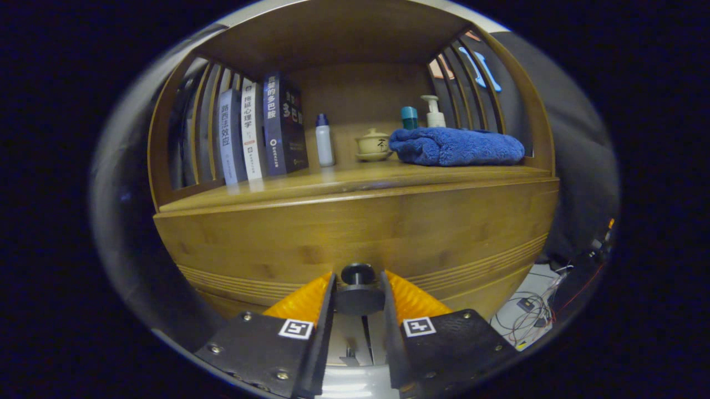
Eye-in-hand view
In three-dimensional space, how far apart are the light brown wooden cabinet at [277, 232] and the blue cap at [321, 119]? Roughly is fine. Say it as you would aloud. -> Thirteen inches.
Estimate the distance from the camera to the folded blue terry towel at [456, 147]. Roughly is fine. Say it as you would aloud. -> Six inches.
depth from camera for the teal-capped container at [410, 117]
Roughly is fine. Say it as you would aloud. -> Fourteen inches.
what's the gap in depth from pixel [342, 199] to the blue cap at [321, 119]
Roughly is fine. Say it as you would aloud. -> Nine inches.
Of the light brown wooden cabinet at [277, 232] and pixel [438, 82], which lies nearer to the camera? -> The light brown wooden cabinet at [277, 232].
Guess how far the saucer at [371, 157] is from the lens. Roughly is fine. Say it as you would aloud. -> Fourteen inches.
